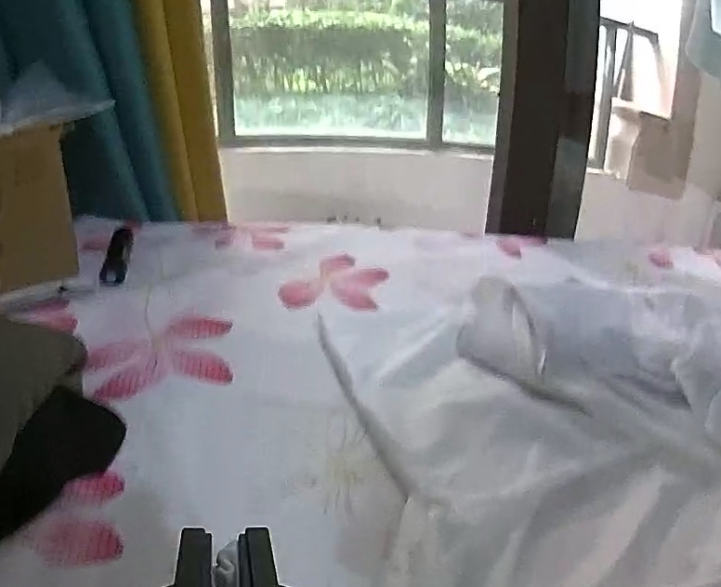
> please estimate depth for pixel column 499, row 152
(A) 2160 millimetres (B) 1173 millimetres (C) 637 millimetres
(C) 637 millimetres
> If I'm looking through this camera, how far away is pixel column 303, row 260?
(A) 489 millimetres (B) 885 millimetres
(A) 489 millimetres
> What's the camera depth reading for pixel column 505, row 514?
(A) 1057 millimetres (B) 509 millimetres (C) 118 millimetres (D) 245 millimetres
(D) 245 millimetres
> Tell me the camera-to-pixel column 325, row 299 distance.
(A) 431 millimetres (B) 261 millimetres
(A) 431 millimetres
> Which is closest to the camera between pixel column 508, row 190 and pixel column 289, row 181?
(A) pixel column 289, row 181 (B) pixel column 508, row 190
(B) pixel column 508, row 190
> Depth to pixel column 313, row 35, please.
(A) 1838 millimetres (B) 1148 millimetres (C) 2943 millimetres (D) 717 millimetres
(A) 1838 millimetres
